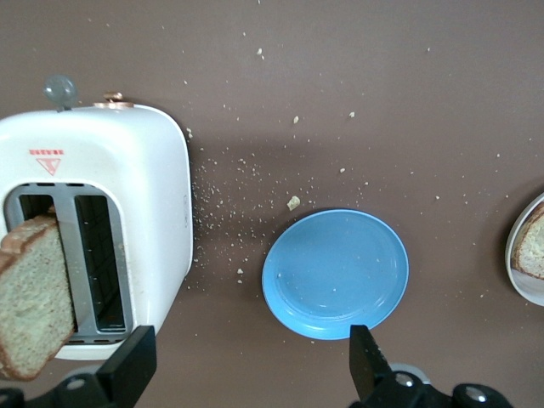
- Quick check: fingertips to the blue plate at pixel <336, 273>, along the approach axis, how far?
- 294 millimetres
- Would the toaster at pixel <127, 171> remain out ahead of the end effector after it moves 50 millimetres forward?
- Yes
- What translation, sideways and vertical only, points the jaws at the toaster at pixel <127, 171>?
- Left: 103 millimetres and up: 82 millimetres
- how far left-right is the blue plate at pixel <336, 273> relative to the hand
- Right: 96 millimetres
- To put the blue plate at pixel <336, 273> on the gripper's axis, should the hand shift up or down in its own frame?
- Down
